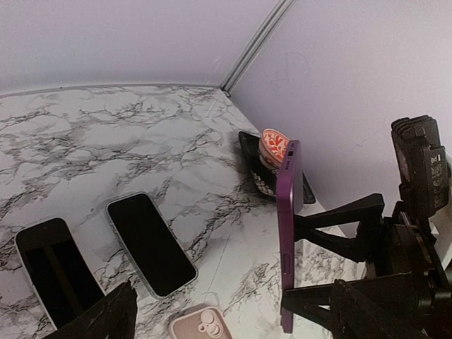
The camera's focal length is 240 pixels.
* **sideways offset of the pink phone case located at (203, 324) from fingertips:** 3.7 centimeters left.
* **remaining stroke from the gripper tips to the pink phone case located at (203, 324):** 10.0 centimeters.
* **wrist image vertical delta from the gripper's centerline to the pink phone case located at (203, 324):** 20.3 centimeters down.
